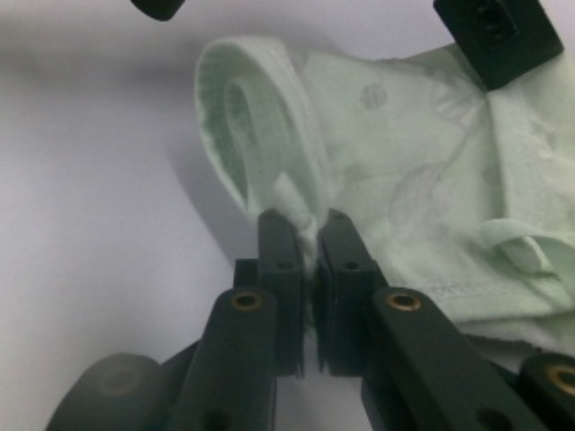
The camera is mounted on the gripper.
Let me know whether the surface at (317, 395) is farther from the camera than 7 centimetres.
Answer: yes
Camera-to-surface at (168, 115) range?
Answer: 16.5 centimetres
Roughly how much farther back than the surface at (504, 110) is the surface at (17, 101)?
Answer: 5.1 centimetres
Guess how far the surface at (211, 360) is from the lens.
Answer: 5.6 centimetres
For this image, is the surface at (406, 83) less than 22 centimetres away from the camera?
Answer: yes
